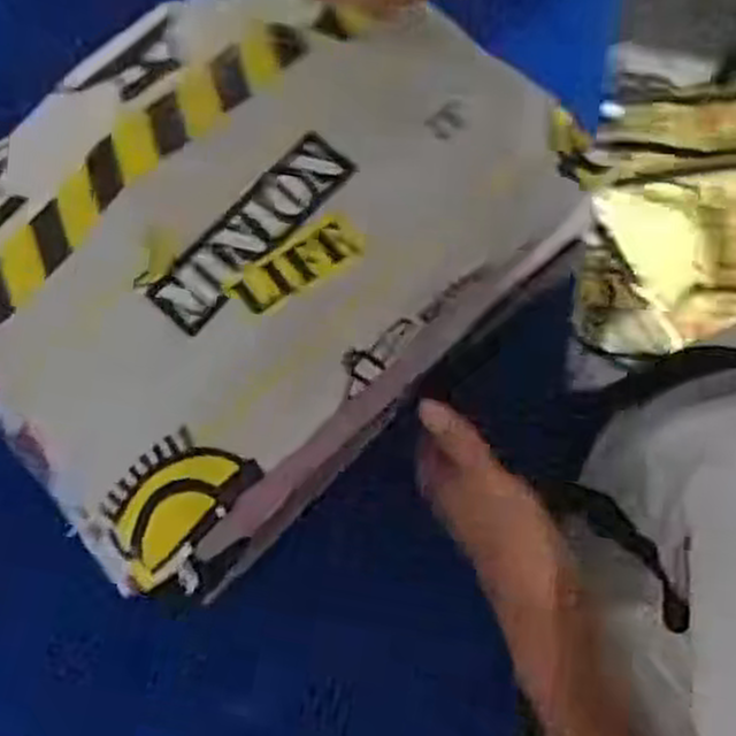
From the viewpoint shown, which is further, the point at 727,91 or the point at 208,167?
the point at 727,91

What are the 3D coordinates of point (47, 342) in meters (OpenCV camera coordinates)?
(-0.170, -0.014, 0.474)

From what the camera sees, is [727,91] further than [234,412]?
Yes

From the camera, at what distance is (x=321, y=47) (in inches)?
20.09

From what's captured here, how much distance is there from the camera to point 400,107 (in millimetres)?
504

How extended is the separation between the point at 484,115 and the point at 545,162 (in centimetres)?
4.2

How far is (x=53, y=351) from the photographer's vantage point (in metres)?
0.47

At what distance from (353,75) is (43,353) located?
0.755ft

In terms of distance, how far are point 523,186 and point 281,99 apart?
141 mm

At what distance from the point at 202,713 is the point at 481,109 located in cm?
42.1

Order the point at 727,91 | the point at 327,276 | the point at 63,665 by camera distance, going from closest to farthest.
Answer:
1. the point at 327,276
2. the point at 63,665
3. the point at 727,91

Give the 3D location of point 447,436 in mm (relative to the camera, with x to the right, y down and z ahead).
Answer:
(41, 35, 484)

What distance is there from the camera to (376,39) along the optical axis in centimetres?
52.2

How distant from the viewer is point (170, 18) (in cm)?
49.7

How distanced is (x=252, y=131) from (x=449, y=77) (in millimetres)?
117

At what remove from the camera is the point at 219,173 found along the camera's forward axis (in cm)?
47.5

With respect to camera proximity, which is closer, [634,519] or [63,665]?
[634,519]

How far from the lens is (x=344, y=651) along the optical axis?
2.075ft

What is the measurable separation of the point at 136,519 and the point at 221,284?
123 millimetres

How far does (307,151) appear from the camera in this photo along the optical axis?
48.4 centimetres

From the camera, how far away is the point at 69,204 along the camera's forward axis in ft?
1.53

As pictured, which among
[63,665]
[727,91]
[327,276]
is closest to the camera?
[327,276]

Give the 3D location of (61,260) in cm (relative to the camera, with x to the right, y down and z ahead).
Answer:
(-16.2, -5.7, 47.0)
